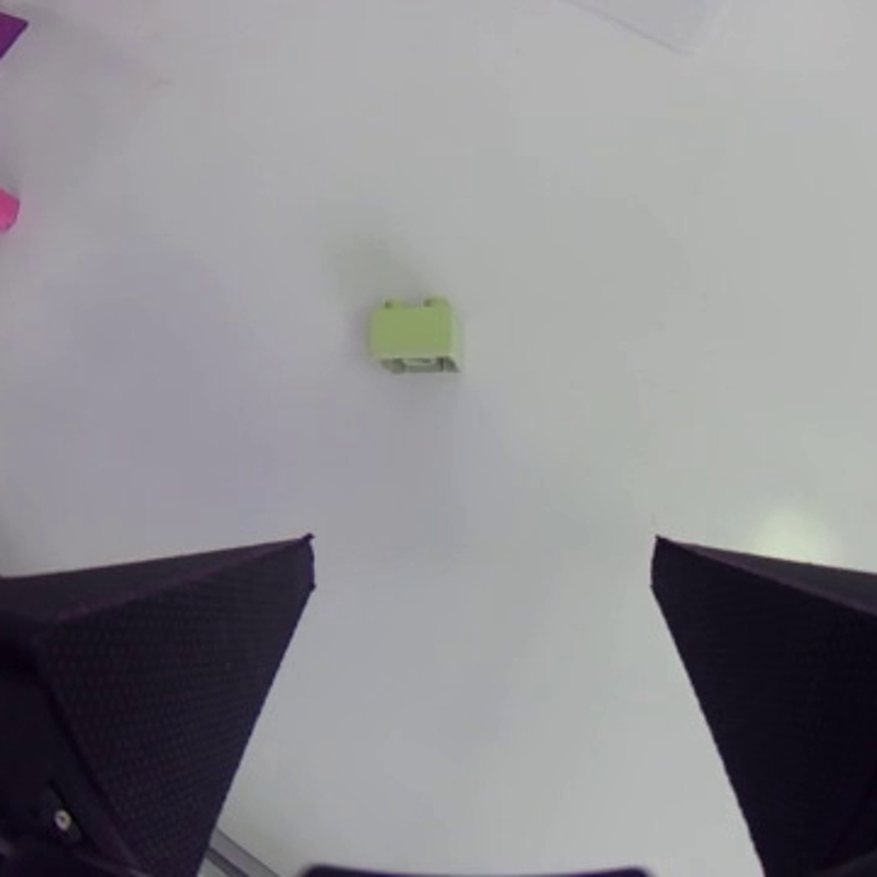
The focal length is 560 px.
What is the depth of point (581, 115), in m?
0.24
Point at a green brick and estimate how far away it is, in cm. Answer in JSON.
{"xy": [415, 332], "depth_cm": 19.7}
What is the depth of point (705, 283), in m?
0.23
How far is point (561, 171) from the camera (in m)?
0.24
